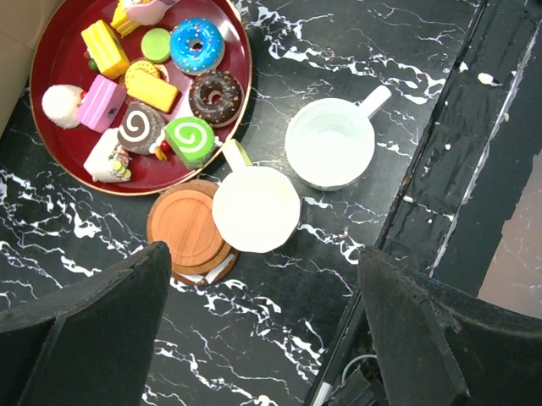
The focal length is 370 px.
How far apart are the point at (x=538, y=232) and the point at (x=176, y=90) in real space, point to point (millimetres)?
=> around 461 mm
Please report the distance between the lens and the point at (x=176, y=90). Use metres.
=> around 0.465 m
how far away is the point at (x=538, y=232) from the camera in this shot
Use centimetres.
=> around 41.1 cm
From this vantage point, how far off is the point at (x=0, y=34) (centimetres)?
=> around 43.5 cm
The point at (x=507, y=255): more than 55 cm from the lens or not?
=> nope
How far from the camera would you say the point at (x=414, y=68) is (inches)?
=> around 17.3 in
